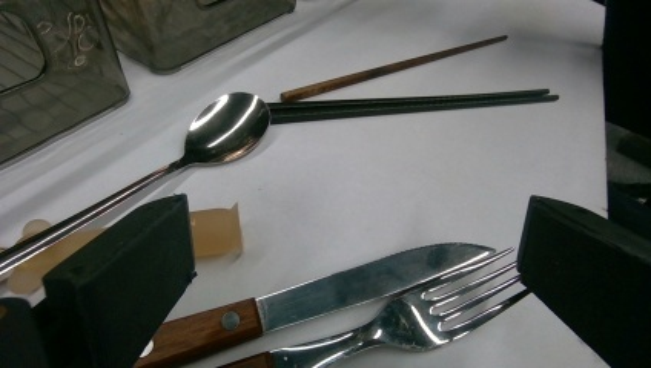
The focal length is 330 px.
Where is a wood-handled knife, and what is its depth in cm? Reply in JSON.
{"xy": [361, 279], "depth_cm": 13.3}
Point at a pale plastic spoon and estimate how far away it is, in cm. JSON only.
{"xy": [208, 233], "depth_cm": 12.9}
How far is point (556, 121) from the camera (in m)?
0.24
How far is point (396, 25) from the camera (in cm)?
30.6
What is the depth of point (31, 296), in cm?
11.4
